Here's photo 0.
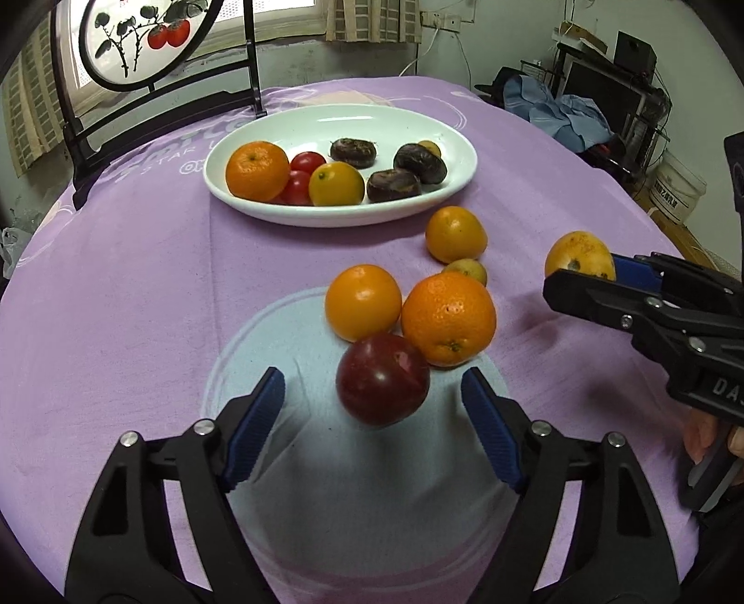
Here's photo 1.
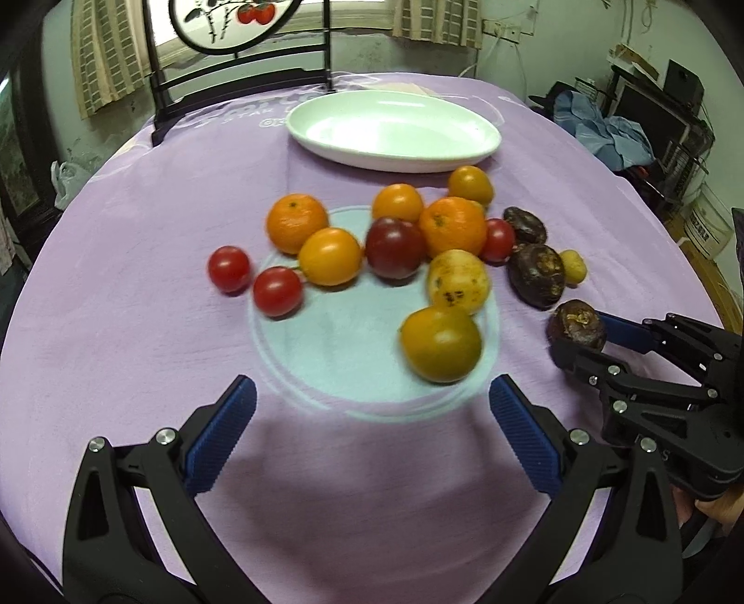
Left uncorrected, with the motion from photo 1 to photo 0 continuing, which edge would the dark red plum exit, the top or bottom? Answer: bottom
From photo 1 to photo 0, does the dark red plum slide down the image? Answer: yes
